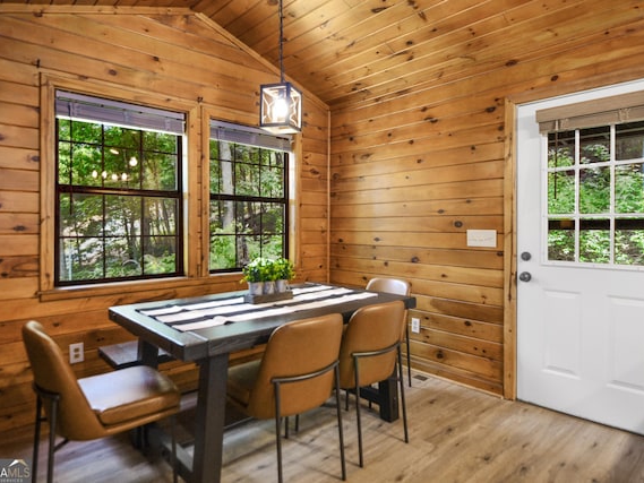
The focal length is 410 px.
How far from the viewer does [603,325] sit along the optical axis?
2.52m

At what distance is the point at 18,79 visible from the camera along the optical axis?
2.45 m

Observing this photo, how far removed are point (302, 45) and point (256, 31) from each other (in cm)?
38

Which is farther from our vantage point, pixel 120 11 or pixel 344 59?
pixel 344 59

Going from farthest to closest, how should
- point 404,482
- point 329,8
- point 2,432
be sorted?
point 329,8 → point 2,432 → point 404,482

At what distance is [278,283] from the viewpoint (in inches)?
98.7

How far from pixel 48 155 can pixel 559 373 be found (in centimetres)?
357

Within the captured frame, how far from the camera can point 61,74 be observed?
2607 millimetres

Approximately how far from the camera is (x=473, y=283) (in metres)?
3.10

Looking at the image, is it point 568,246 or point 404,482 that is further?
point 568,246

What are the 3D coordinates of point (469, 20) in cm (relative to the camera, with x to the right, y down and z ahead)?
(97, -145, 269)

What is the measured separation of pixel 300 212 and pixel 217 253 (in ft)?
3.01

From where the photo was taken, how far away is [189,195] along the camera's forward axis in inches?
125

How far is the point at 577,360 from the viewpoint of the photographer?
263 cm

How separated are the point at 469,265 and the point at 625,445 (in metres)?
1.39

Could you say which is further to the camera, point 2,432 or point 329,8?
point 329,8

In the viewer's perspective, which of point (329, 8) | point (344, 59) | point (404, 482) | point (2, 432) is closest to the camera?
point (404, 482)

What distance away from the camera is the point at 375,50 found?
3.20 m

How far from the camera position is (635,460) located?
2.15 metres

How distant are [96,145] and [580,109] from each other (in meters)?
3.20

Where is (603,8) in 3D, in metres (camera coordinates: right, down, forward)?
(1.62, -1.34, 2.35)

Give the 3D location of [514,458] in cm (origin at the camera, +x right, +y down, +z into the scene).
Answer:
(102, 115, 217)

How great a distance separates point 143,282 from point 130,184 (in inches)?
28.3
